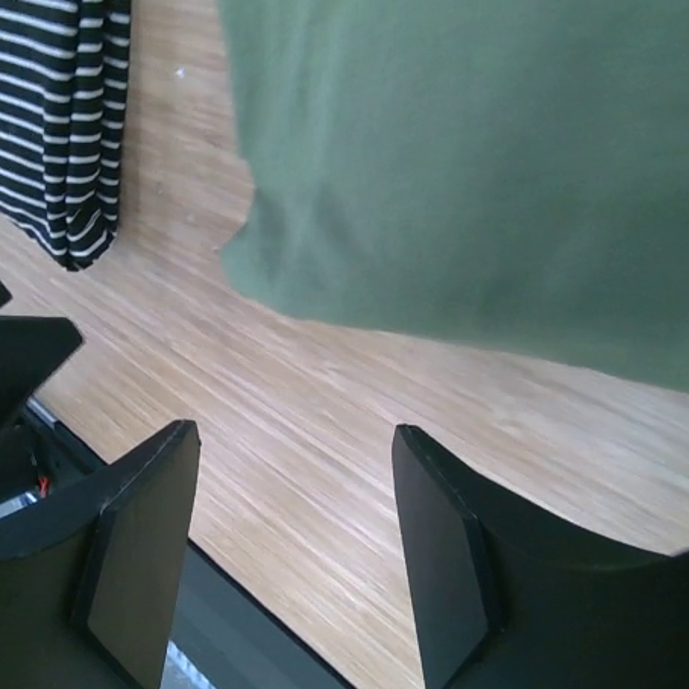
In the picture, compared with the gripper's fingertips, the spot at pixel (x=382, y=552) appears lower.
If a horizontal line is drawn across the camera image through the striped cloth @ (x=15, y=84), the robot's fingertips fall below it.
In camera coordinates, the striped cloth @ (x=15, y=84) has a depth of 28.5cm.
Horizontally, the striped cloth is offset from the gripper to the left.
